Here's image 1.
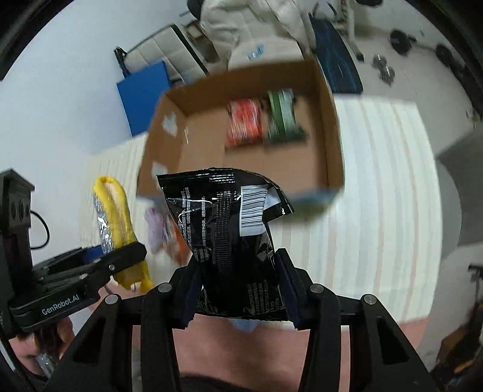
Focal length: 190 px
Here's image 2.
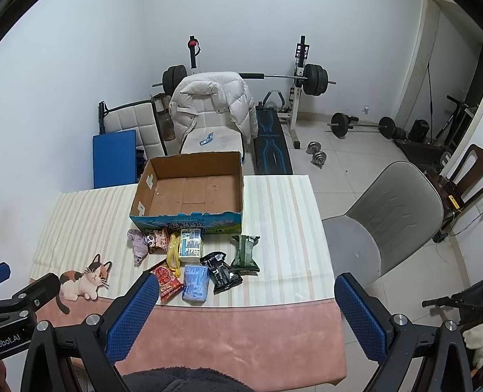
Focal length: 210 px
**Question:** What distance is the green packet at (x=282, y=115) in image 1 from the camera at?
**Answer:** 0.32 metres

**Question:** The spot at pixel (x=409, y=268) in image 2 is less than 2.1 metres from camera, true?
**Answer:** yep

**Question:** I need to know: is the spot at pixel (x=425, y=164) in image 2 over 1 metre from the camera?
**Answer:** yep

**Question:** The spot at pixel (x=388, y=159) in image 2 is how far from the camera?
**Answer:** 1.88 metres

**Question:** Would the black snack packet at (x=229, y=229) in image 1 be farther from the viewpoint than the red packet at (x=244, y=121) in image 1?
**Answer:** nope

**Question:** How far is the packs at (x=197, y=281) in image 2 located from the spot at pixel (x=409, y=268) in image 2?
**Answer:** 1.53 metres

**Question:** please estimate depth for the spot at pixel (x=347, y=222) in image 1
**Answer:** 0.26 metres

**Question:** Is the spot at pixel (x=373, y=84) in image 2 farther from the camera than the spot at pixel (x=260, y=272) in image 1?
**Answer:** yep

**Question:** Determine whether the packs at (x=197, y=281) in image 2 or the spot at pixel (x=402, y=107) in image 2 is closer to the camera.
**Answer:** the packs at (x=197, y=281) in image 2

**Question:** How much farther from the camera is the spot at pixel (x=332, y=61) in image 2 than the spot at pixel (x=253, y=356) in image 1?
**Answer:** 1.40 metres

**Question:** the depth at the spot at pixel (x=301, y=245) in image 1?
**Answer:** 0.28 metres

